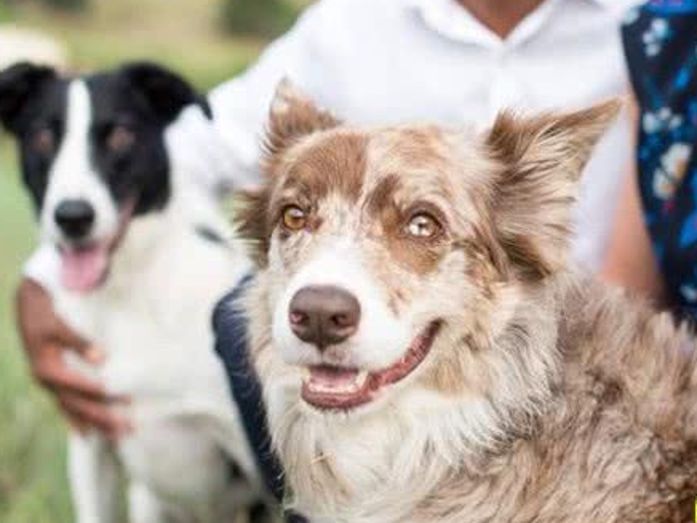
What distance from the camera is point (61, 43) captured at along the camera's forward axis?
21486 millimetres

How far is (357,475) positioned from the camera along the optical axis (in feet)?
9.98

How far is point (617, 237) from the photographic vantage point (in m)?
4.08

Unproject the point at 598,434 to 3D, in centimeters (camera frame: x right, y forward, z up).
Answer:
(54, 285, -37)

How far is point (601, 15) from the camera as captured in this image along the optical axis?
4.25 meters

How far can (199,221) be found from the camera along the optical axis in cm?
475

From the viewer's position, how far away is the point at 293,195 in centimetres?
295

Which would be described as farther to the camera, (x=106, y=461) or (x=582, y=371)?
(x=106, y=461)

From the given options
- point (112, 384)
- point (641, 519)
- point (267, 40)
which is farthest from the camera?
point (267, 40)

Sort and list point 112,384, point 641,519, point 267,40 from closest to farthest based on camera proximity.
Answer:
point 641,519, point 112,384, point 267,40

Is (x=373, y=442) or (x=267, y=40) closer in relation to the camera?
(x=373, y=442)

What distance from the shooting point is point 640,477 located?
279cm

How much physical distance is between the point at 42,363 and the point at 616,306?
2.35 metres

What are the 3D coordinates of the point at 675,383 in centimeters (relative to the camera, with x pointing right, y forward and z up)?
(72, 291, -27)

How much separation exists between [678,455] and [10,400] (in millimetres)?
3559

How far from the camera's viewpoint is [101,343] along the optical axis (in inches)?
182

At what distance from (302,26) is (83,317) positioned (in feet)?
4.23

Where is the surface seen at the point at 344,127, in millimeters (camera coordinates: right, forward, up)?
(-9, 3122, 319)

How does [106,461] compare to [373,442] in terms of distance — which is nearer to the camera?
[373,442]

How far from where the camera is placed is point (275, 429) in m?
3.20

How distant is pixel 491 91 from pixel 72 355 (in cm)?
173

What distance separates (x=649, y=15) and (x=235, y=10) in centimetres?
2061

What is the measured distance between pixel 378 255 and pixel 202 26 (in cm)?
2189
